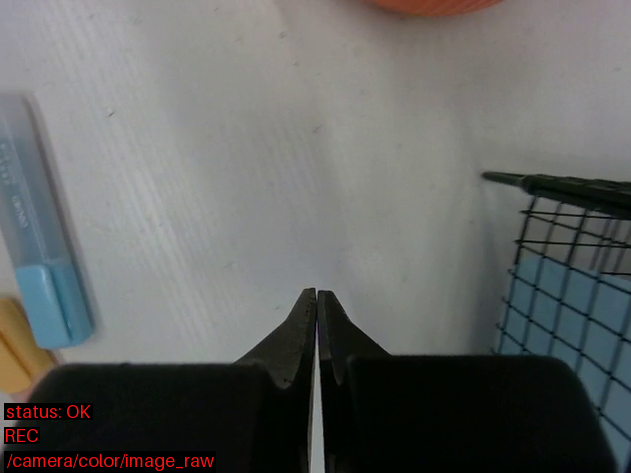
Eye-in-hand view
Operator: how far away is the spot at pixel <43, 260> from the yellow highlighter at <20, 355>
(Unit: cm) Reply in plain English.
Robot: Straight line: 5.1 centimetres.
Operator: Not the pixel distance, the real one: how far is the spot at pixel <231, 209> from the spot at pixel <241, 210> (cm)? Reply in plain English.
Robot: 0.5 centimetres or so.
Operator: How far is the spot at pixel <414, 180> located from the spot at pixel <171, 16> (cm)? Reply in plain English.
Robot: About 13.1 centimetres, straight-line.
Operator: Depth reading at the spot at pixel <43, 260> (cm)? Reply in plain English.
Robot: It's roughly 17.2 centimetres from the lens.
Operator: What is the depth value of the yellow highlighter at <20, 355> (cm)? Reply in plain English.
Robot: 18.3 centimetres from the camera.
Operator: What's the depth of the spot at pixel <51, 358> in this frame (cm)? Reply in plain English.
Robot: 19.3 centimetres, roughly.
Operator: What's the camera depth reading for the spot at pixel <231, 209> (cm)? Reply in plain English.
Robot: About 18.6 centimetres.
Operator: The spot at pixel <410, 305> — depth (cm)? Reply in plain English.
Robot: I'd estimate 20.8 centimetres.
